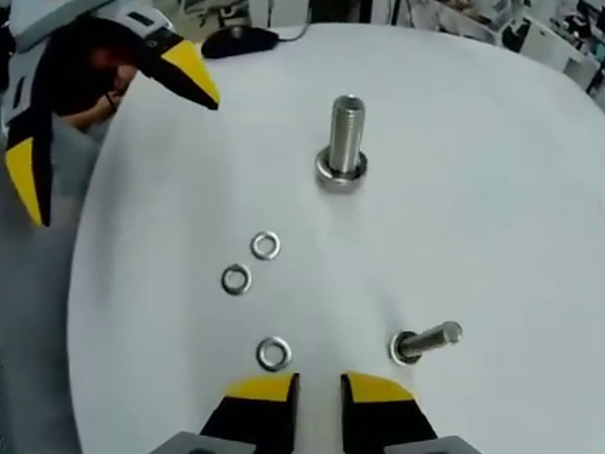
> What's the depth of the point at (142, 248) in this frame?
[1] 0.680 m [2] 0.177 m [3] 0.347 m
2
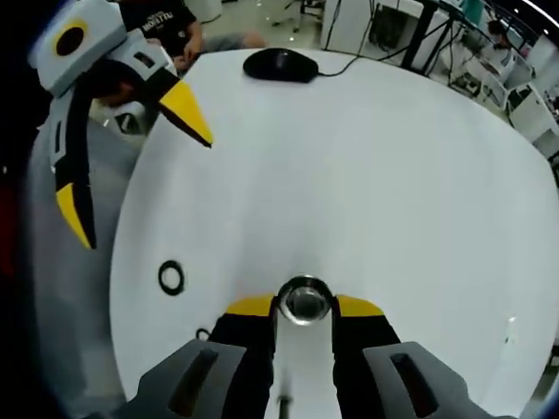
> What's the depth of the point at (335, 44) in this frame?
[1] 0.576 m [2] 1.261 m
2
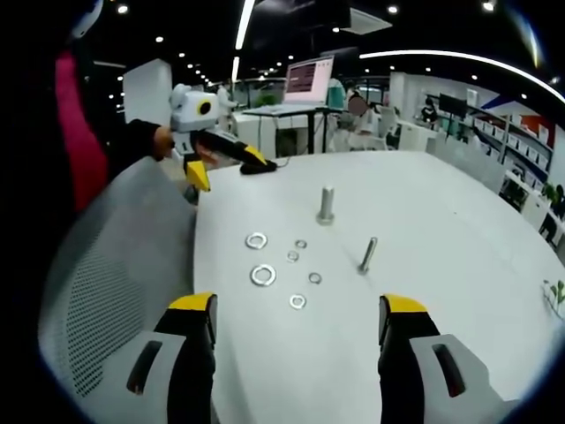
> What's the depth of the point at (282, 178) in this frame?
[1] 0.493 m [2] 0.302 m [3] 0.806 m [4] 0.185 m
1
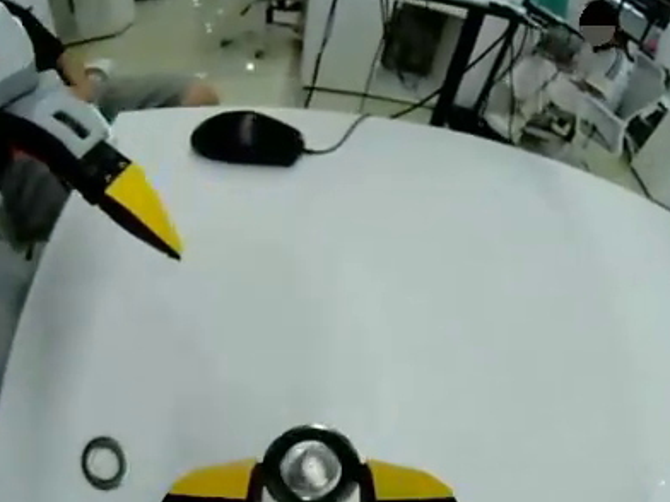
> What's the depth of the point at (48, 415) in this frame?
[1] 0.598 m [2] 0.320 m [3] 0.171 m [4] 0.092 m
3
